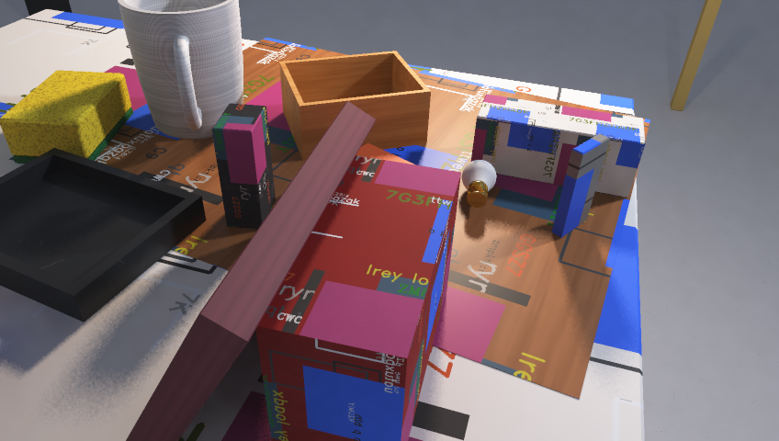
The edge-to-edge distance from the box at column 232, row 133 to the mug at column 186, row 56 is 5.3 cm.
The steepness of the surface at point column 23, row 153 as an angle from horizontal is 86 degrees.
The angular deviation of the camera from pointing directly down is 53 degrees.
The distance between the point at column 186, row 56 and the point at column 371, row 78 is 17.3 cm.
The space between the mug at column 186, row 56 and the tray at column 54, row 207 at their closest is 5.5 cm.
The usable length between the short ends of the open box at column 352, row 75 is 9.5 cm.
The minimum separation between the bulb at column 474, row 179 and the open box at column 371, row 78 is 6.3 cm.
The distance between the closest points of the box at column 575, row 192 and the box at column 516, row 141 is 3.5 cm.
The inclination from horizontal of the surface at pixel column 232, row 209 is 90 degrees.
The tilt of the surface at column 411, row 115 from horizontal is 90 degrees.
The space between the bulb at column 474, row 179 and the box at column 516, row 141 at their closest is 1.5 cm.
